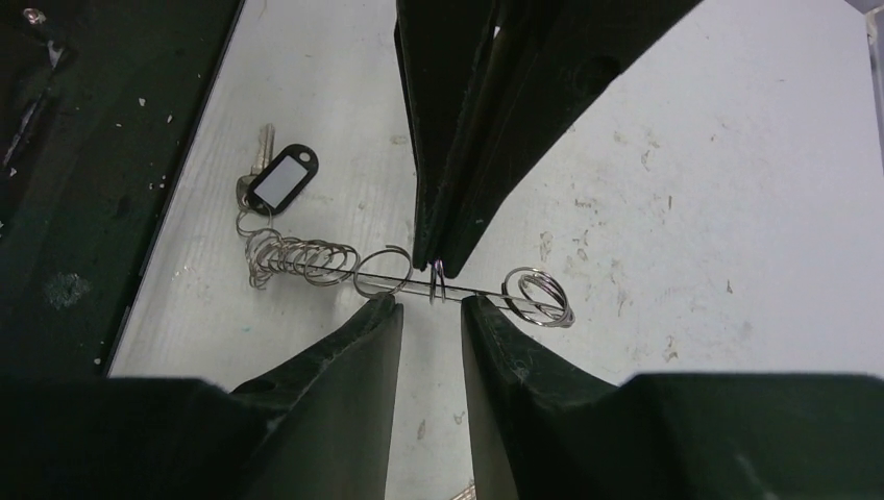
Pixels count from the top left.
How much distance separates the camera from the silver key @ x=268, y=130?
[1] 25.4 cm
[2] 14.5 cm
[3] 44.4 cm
1
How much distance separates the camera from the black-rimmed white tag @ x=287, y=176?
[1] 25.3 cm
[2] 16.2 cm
1
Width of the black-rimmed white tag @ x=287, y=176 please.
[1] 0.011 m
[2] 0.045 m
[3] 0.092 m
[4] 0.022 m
4
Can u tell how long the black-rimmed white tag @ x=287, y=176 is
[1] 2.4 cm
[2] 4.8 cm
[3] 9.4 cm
2
